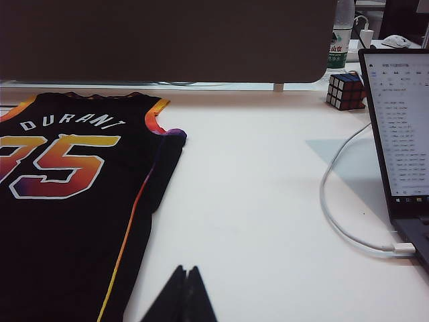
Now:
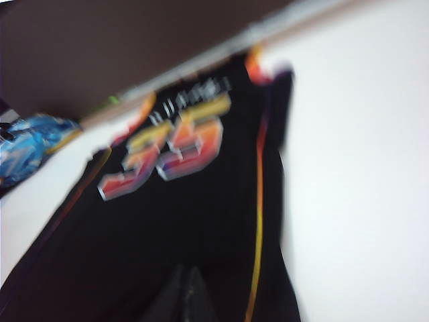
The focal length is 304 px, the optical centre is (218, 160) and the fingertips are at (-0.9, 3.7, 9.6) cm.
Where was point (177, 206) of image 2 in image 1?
[22, 231]
